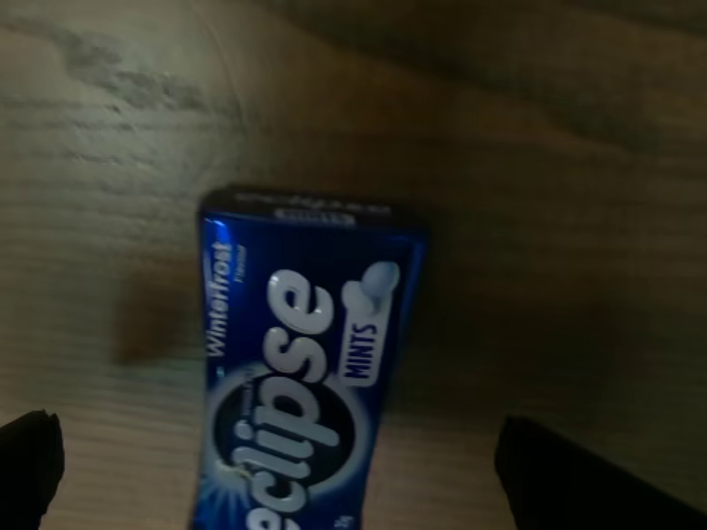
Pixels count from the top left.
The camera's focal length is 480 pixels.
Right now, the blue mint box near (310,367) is 0.022 meters from the gripper tips.
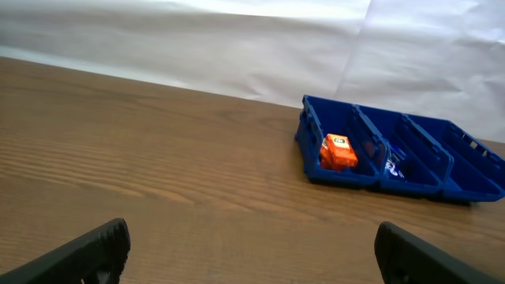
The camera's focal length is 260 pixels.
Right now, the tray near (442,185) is 0.402 meters from the gripper tips.
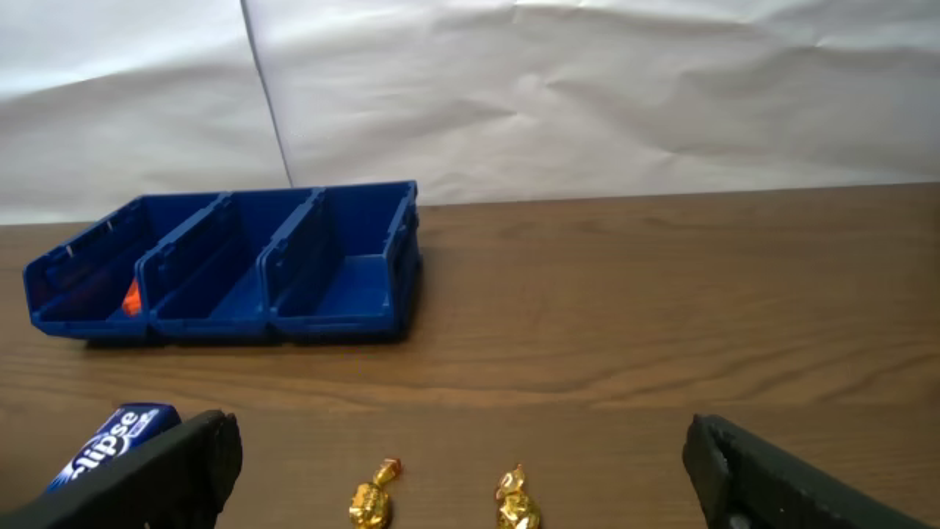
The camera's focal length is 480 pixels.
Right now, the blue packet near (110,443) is 0.288 meters from the gripper tips.
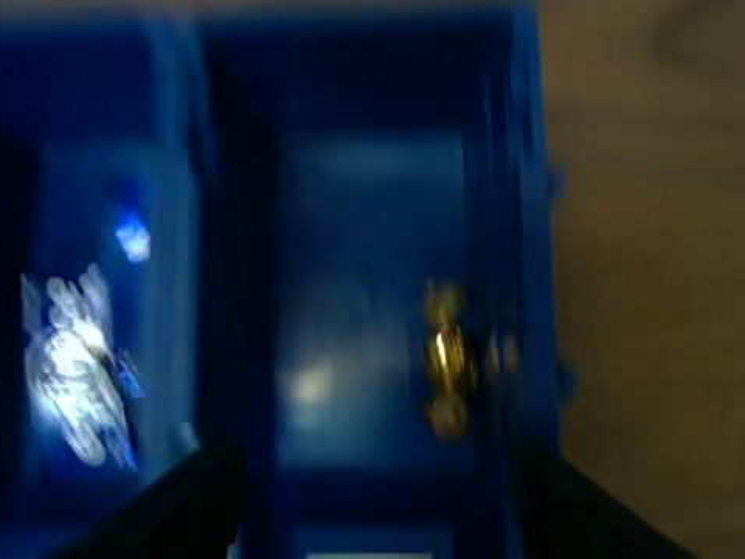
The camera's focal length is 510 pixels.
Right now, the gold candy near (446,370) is 0.094 meters from the gripper tips.
